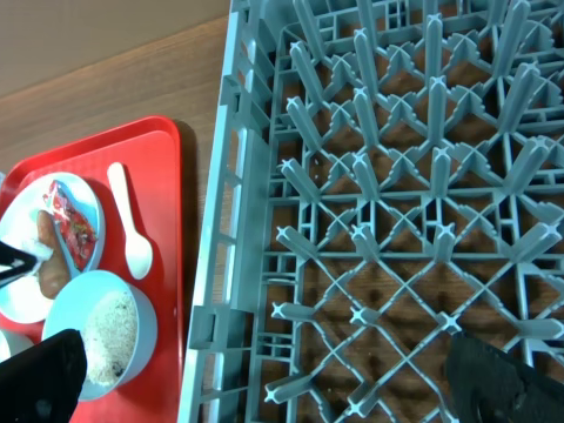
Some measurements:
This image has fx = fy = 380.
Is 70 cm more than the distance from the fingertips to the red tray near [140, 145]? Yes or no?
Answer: Yes
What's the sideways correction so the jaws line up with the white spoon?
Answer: Left 14.2 cm
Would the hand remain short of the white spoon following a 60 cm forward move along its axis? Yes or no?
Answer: No
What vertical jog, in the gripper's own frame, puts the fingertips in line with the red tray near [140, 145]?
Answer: Down 4.9 cm
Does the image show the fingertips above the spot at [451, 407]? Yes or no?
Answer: Yes
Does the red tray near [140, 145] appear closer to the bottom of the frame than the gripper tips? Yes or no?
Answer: No
